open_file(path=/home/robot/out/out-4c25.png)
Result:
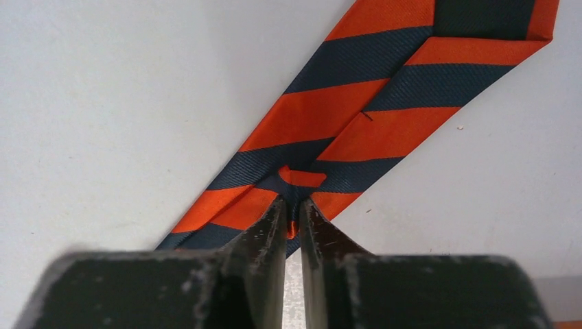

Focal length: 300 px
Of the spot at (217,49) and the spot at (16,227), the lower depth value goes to the spot at (217,49).
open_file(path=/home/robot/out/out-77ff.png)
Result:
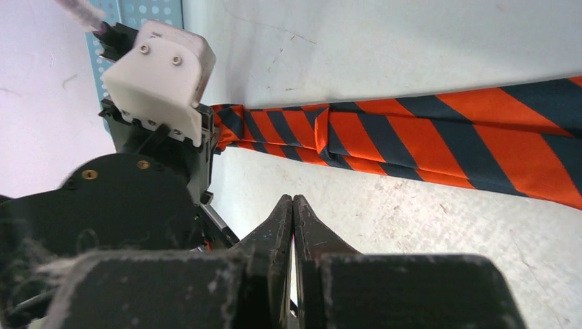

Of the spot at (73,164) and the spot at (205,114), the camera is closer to the spot at (205,114).
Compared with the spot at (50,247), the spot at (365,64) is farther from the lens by 12.5 centimetres.
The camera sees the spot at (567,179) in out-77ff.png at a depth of 14.5 centimetres.
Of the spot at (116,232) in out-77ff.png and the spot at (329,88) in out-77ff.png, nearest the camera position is the spot at (116,232) in out-77ff.png.
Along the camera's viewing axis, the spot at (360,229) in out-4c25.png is 16.5 centimetres out.
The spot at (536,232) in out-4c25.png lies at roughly 16.6 centimetres from the camera.
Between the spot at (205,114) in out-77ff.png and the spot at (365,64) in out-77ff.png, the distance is 12.6 centimetres.
